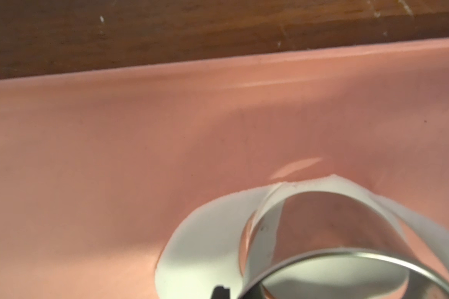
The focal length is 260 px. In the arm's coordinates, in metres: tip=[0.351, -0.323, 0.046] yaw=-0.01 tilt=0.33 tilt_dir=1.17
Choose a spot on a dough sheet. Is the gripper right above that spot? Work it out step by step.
Dough sheet: at (204, 253)
Going straight down, the gripper lands at: (216, 254)
Gap right in the image ≈ -0.005 m
Gap up in the image ≈ 0.001 m
Image right, in the arm's axes = (cos(yaw), sin(yaw)) = (cos(-0.01), sin(-0.01)) = (1.000, -0.010)
Image up, in the arm's axes = (-sin(yaw), cos(yaw)) = (0.010, 1.000)
Move = gap right × image right + gap up × image up = -0.005 × (1.000, -0.010) + 0.001 × (0.010, 1.000) = (-0.005, 0.001) m
Target = tip + move = (0.351, -0.323) + (-0.005, 0.001) = (0.346, -0.322) m
Distance to move = √((-0.005)² + 0.001²) = 0.005 m
Lined up (within 0.02 m)? 0.005 < 0.02, so yes
